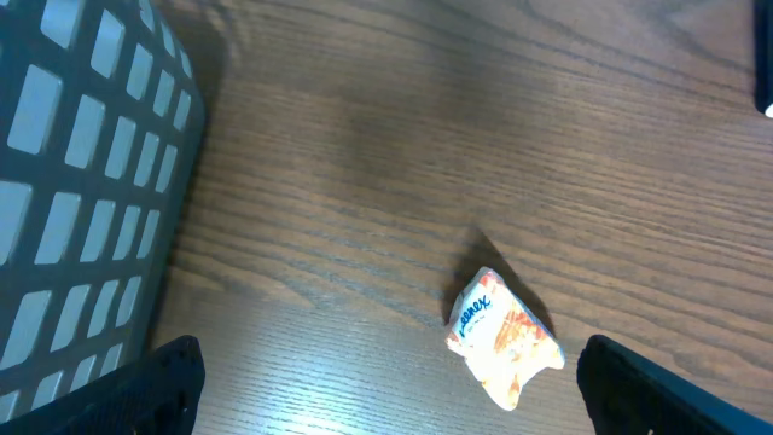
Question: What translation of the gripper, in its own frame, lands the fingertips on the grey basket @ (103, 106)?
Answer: Left 0.110 m / up 0.045 m / forward 0.082 m

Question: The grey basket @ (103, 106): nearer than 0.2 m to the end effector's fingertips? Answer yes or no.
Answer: Yes

